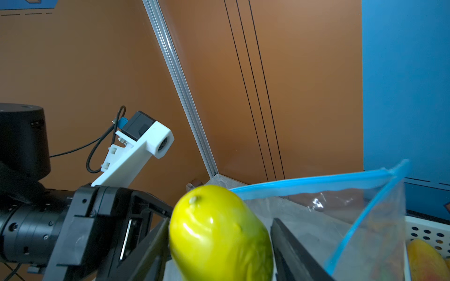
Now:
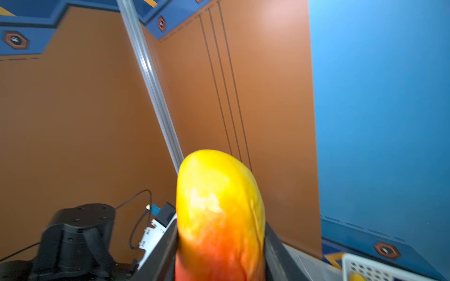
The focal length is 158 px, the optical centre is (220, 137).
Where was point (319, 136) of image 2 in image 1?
[367, 58]
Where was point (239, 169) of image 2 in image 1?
moved
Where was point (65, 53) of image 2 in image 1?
[78, 9]
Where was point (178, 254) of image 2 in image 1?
on the gripper
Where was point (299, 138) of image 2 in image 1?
[337, 68]
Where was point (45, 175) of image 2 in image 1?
[71, 132]
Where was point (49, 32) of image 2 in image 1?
out of view
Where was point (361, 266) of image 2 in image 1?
[422, 232]
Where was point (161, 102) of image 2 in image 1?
[176, 63]
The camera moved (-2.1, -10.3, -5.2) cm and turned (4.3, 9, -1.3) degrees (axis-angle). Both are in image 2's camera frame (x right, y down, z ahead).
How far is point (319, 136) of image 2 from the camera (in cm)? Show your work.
In image 1: (367, 58)
Lens distortion: small, but non-square pixels can throw off triangulation
Depth ≈ 38.5 cm
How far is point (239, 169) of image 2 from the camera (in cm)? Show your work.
In image 1: it moved, so can't triangulate
Depth ≈ 8.2 cm
